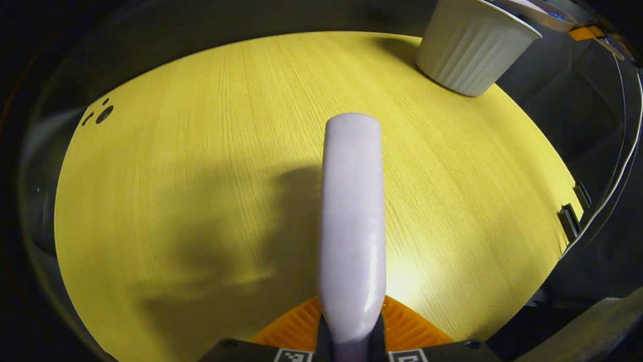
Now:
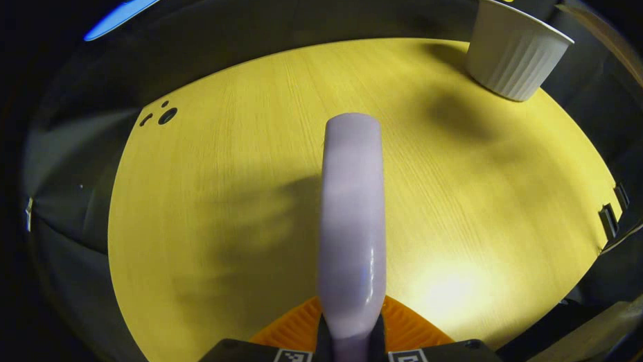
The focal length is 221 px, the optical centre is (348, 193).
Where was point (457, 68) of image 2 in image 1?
[407, 62]
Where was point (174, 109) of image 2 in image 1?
[111, 107]
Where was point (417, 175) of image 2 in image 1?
hidden
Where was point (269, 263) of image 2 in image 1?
[189, 281]
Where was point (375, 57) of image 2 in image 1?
[319, 50]
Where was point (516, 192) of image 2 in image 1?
[470, 194]
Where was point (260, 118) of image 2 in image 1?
[187, 116]
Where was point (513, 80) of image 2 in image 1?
[466, 75]
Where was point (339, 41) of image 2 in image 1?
[285, 35]
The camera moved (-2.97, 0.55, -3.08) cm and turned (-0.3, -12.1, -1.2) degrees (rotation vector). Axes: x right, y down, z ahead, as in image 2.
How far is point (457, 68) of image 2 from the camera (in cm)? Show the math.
Same point in image 1: (407, 62)
Lens distortion: too large to triangulate
Depth ≈ 33.8 cm
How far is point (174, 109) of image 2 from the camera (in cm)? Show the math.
Same point in image 1: (111, 107)
Lens distortion: too large to triangulate
Depth ≈ 30.4 cm
